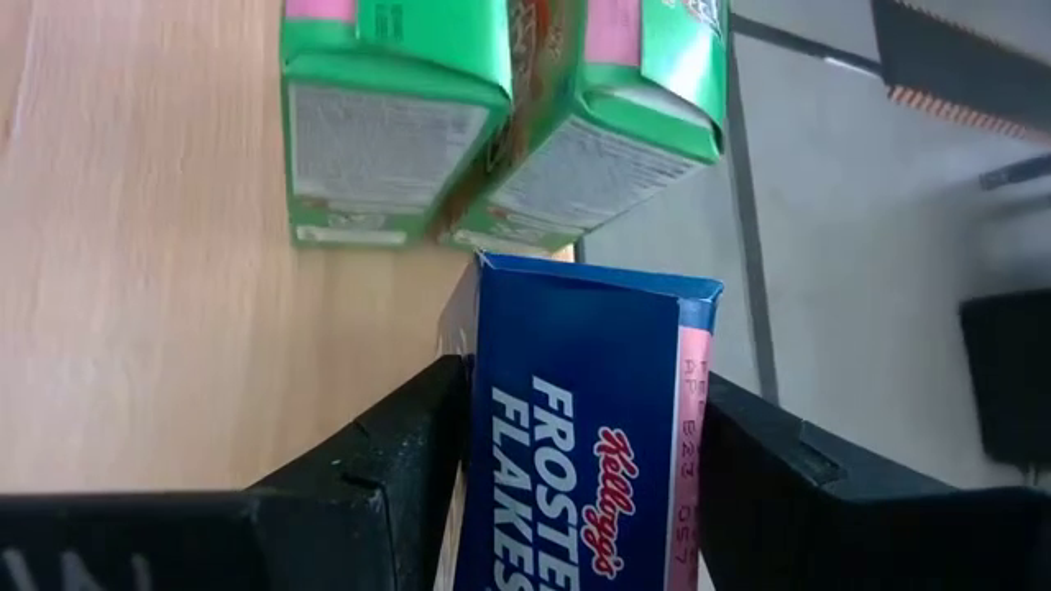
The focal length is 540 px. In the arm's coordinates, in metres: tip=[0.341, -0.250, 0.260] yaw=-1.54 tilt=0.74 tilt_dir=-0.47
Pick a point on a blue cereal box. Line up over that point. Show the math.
Blue cereal box: at (585, 335)
Going straight down, the gripper lands at: (574, 381)
Offset right in the picture ~ -0.013 m (measured parallel to the ground, though from here the point appears right of the landing spot)
Offset up in the picture ~ 0.003 m
Picture right, in the arm's axes = (cos(yaw), sin(yaw)) = (cos(-1.54), sin(-1.54)) = (0.031, -1.000)
Picture up, in the arm's axes = (-sin(yaw), cos(yaw)) = (1.000, 0.031)
Move = offset right * picture right + offset up * picture up = -0.013 * (0.031, -1.000) + 0.003 * (1.000, 0.031) = (0.003, 0.013) m
New position = tip + move = (0.341, -0.250) + (0.003, 0.013) = (0.344, -0.237) m
Length of the move = sqrt(0.003**2 + 0.013**2) = 0.013 m
Lined up already (within 0.02 m)? 0.013 < 0.02, so yes
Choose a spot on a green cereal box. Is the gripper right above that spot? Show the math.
Green cereal box: at (611, 132)
Going straight down, the gripper lands at: (574, 381)
Offset right in the picture ~ 0.006 m
Offset up in the picture ~ 0.054 m
Picture right, in the arm's axes = (cos(yaw), sin(yaw)) = (cos(-1.54), sin(-1.54)) = (0.031, -1.000)
Picture up, in the arm's axes = (-sin(yaw), cos(yaw)) = (1.000, 0.031)
Move = offset right * picture right + offset up * picture up = 0.006 * (0.031, -1.000) + 0.054 * (1.000, 0.031) = (0.054, -0.004) m
New position = tip + move = (0.341, -0.250) + (0.054, -0.004) = (0.395, -0.254) m
Length of the move = sqrt(0.054**2 + (-0.004)**2) = 0.054 m
Lined up (within 0.02 m)? 0.054 >= 0.02, so no
